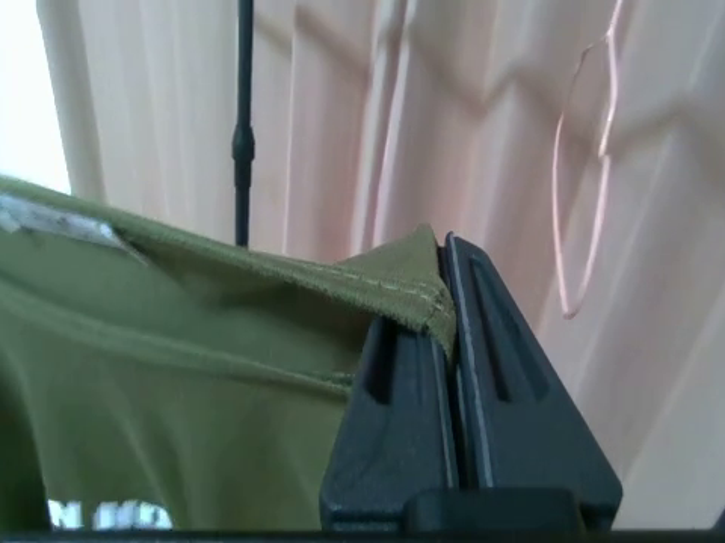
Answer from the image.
From the camera, how far is the spot at pixel (100,89)?
(A) 751 mm
(B) 1114 mm
B

Camera-wise, the spot at pixel (514,159) or the spot at pixel (339,147), which is closer?
(A) the spot at pixel (339,147)
(B) the spot at pixel (514,159)
B

Could you check which is nearer to the camera, the spot at pixel (591,406) or the spot at pixel (61,89)?
(A) the spot at pixel (61,89)
(B) the spot at pixel (591,406)
B

From this vantage point, how far off is the spot at pixel (567,291)?
(A) 609 mm
(B) 160 mm
(C) 82 mm
(D) 313 mm
A

the depth at the spot at pixel (606,385)?
(A) 2141 mm
(B) 1157 mm
(C) 625 mm
C

what is distance between the spot at pixel (591,406) and the spot at pixel (339,147)
(A) 892 mm
(B) 517 mm
B

